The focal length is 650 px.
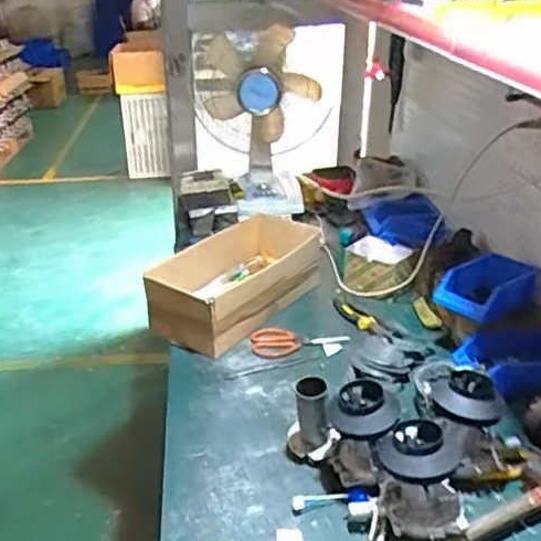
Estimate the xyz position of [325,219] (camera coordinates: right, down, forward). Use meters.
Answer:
(0.170, -0.161, 2.075)

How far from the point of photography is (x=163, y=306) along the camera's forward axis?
1.384m

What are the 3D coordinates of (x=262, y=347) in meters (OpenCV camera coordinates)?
(-0.018, 0.164, 1.387)

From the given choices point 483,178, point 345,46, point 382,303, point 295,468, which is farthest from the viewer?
point 345,46

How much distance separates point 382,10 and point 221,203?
793 mm

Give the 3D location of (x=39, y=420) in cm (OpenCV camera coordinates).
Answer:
(-84.2, 54.5, 231.7)

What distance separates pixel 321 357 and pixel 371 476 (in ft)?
1.296

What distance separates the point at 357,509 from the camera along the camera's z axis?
95.5 cm

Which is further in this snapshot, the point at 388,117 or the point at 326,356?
the point at 388,117

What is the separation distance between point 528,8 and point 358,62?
1.436 metres

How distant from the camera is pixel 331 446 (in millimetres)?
1055

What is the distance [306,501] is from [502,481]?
0.314 m

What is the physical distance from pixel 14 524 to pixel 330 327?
120.6 cm

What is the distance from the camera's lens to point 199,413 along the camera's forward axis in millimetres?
1192

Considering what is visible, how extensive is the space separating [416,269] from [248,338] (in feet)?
1.373

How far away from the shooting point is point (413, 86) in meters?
2.216

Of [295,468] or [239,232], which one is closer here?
[295,468]

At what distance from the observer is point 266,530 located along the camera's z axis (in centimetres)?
95.1

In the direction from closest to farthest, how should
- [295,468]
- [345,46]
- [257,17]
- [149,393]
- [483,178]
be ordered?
[295,468]
[483,178]
[257,17]
[149,393]
[345,46]

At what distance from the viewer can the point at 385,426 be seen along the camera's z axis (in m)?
0.950

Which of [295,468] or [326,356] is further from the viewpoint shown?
[326,356]

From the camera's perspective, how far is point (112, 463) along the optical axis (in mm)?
2039

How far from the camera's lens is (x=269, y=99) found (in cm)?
191.9
